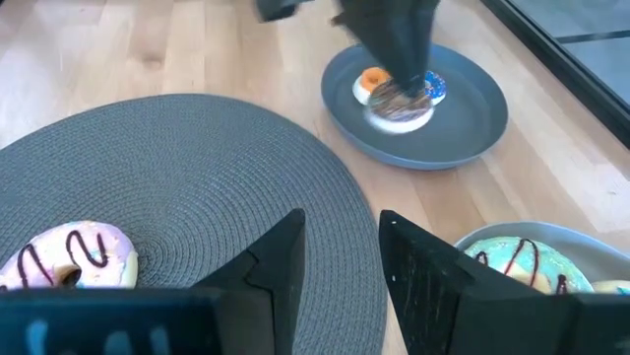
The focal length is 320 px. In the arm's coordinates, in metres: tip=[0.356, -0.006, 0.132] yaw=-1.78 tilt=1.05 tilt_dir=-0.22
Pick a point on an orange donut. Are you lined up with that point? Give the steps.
Orange donut: pixel (371, 79)
Going straight down, the gripper lands at: (328, 333)
Offset right in the picture ≈ 0.048 m
Offset up in the picture ≈ 0.238 m
Picture right, in the arm's axes = (cos(yaw), sin(yaw)) = (cos(-1.78), sin(-1.78)) = (-0.208, -0.978)
Picture up, in the arm's axes = (-sin(yaw), cos(yaw)) = (0.978, -0.208)
Move = offset right · picture right + offset up · picture up = 0.048 · (-0.208, -0.978) + 0.238 · (0.978, -0.208) = (0.223, -0.096) m
Target = tip + move = (0.356, -0.006) + (0.223, -0.096) = (0.579, -0.102) m
Distance to move = √(0.223² + (-0.096)²) = 0.243 m
Lined up (within 0.02 m)? 0.243 ≥ 0.02, so no
